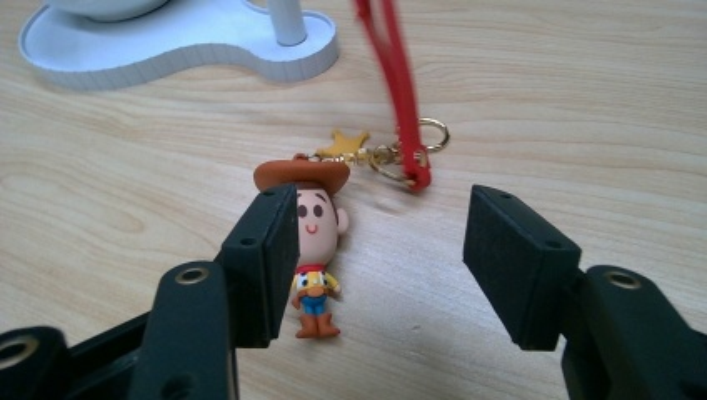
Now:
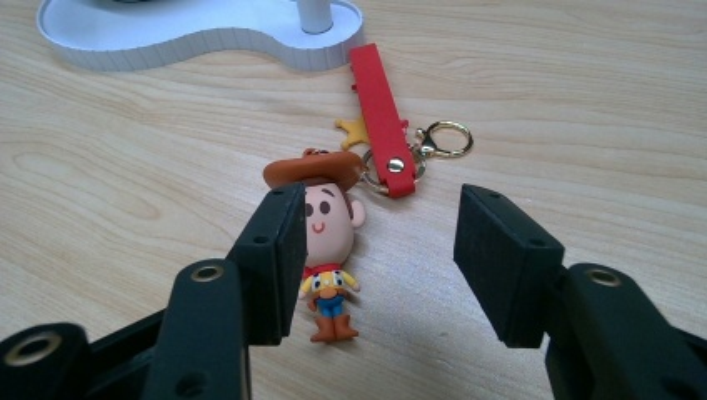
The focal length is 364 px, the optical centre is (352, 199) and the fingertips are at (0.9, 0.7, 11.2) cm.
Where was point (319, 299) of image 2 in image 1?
[305, 297]
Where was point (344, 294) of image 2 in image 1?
[330, 293]
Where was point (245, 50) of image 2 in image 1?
[224, 65]
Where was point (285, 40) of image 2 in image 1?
[262, 54]
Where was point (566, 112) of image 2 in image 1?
[531, 110]
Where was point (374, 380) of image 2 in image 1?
[353, 374]
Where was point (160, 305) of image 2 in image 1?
[145, 311]
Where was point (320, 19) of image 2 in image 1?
[294, 31]
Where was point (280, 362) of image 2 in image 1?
[262, 361]
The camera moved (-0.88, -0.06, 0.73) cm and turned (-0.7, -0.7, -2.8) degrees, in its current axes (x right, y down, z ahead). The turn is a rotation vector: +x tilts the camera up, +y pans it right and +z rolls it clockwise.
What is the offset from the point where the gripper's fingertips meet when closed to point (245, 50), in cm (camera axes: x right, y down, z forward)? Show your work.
In image 1: (224, 65)
Lens distortion: small
Without the rotation = (224, 65) rotated by (0.7, 0.7, 2.8) degrees = (235, 54)
Shift in x = 235 - 245 = -10 px
Pixels from centre = 235 - 352 = -117 px
Depth = (focal length * move right - pixels from centre * move ahead) / shift = (364 * (-0.88) - (-117) * 0.73) / (-10) = (-320.32 - (-85.41)) / (-10) = -234.91 / (-10) = 23.5 cm
Right of the camera = (x - centre x) * depth / focal length = (245 - 352) * 23.5 / 364 = -6.9 cm
Down from the camera = (y - centre y) * depth / focal length = (50 - 199) * 23.5 / 364 = -9.6 cm
Offset = (right, down, depth) - fingertips = (-6.9, -9.6, 23.5) - (0.9, 0.7, 11.2) = (-7.8, -10.3, 12.3) cm
Between the fingers? no
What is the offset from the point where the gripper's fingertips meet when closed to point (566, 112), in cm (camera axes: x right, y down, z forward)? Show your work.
In image 1: (531, 110)
Lens distortion: small
Without the rotation = (531, 110) rotated by (0.7, 0.7, 2.8) degrees = (541, 114)
Shift in x = 541 - 566 = -25 px
Pixels from centre = 541 - 352 = 189 px
Depth = (focal length * move right - pixels from centre * move ahead) / shift = (364 * (-0.88) - 189 * 0.73) / (-25) = (-320.32 - 137.97) / (-25) = -458.29 / (-25) = 18.3 cm
Right of the camera = (x - centre x) * depth / focal length = (566 - 352) * 18.3 / 364 = 10.8 cm
Down from the camera = (y - centre y) * depth / focal length = (112 - 199) * 18.3 / 364 = -4.4 cm
Offset = (right, down, depth) - fingertips = (10.8, -4.4, 18.3) - (0.9, 0.7, 11.2) = (9.9, -5.1, 7.1) cm
Between the fingers? no
